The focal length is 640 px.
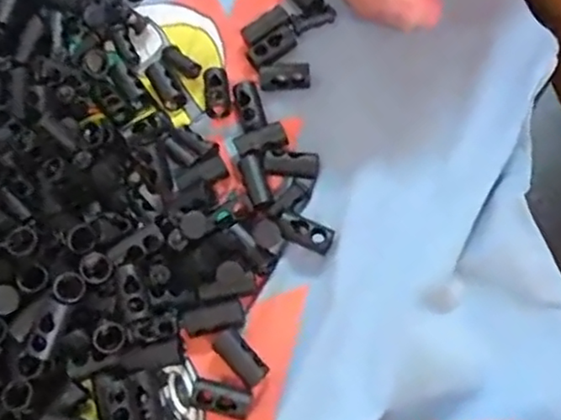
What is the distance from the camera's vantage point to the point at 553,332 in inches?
7.54

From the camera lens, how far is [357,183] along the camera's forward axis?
0.210 meters

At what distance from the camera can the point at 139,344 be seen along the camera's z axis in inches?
7.68

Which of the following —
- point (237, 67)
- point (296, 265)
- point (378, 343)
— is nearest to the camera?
point (378, 343)

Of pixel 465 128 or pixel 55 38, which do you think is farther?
pixel 55 38

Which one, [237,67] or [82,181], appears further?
[237,67]

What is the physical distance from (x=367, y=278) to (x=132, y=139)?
93 millimetres

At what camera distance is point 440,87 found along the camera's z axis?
22.4cm

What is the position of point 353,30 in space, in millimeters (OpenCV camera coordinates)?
(28, -68, 239)

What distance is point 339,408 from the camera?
0.181m

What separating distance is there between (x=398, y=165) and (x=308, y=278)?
48mm

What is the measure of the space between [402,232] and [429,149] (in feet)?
0.110

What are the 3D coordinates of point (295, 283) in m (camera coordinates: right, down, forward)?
(0.005, 0.024, 0.206)

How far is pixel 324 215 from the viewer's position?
0.209 metres

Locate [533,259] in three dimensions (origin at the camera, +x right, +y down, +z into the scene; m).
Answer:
(0.079, 0.015, 0.198)

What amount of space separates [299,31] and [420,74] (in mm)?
47

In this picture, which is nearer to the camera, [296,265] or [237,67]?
[296,265]

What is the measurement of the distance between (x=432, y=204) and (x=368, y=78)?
0.187 ft

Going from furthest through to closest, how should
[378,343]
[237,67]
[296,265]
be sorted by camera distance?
[237,67], [296,265], [378,343]

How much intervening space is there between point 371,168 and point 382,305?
0.048 metres

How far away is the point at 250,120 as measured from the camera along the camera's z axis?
0.221 meters

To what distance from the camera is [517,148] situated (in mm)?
207

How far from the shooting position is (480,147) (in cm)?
20.9
